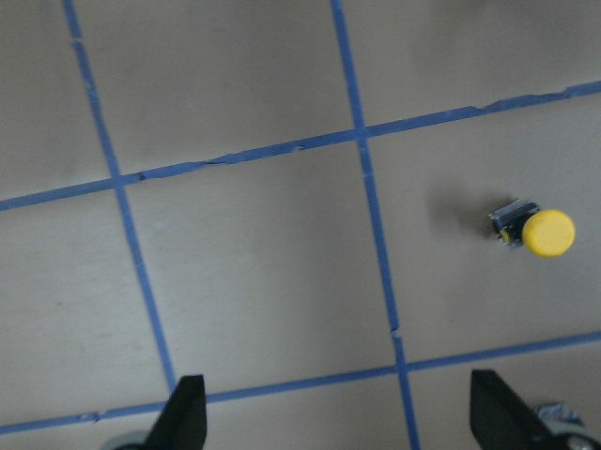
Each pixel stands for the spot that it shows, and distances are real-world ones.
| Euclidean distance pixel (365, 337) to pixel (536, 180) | 22 cm |
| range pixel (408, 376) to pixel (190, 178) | 30 cm |
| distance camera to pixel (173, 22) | 39 cm |
